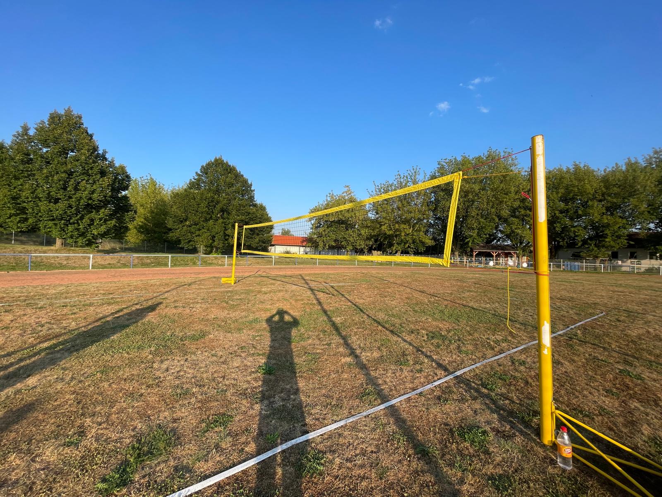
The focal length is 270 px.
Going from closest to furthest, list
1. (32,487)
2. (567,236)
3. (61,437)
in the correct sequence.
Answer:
1. (32,487)
2. (61,437)
3. (567,236)

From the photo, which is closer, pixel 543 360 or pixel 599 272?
pixel 543 360

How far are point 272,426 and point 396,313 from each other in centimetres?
595

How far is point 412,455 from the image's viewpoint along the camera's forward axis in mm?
2496

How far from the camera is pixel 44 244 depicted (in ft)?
108

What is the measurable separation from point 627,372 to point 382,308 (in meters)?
5.43

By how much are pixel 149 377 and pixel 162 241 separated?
49494mm

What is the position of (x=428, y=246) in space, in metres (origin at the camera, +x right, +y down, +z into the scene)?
(4.48, -0.09, 12.47)

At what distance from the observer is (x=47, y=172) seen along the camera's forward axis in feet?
81.9

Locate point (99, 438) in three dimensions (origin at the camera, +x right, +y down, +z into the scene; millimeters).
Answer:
(-2250, 1852, 2652)

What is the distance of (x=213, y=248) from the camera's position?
3888 cm

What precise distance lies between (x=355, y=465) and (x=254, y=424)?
3.75 ft

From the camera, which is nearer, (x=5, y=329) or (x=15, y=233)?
(x=5, y=329)

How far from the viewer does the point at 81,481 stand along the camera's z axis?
2160 mm

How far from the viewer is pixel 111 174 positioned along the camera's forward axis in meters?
27.8

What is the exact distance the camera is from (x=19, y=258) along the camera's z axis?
20141 millimetres

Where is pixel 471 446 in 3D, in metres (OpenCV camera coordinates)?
(1.36, 1.91, 2.63)

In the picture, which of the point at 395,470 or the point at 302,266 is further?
the point at 302,266

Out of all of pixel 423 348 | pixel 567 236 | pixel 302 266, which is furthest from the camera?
pixel 567 236

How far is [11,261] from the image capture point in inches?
764

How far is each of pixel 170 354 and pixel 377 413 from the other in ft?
12.3

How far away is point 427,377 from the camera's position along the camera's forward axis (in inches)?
161

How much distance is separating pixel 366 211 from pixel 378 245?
584 cm
